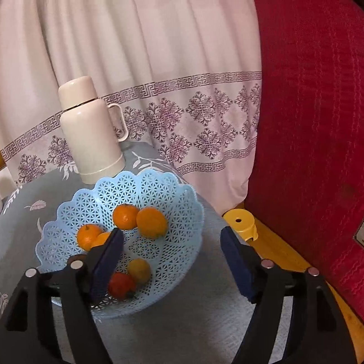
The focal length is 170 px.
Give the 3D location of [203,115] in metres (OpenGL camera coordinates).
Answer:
(0.091, 0.277, -0.683)

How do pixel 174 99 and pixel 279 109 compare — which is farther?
pixel 279 109

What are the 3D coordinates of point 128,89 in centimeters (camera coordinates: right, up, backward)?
(-19.3, 34.0, -54.1)

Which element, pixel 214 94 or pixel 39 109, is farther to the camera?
pixel 214 94

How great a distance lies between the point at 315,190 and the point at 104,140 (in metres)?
0.89

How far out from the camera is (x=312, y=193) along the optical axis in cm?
67.6

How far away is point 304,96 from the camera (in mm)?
586

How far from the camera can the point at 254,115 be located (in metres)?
0.87

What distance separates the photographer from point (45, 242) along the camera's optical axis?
16.3 cm

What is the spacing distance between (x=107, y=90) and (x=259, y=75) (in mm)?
796

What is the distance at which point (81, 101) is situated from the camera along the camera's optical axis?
0.29 meters

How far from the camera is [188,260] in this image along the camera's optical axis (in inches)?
5.16

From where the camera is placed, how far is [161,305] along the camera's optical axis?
0.446ft

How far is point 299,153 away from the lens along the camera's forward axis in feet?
2.31

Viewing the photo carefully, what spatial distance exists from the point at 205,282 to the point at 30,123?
2.276ft

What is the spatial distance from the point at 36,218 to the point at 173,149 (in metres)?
0.60

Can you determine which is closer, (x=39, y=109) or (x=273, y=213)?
(x=39, y=109)
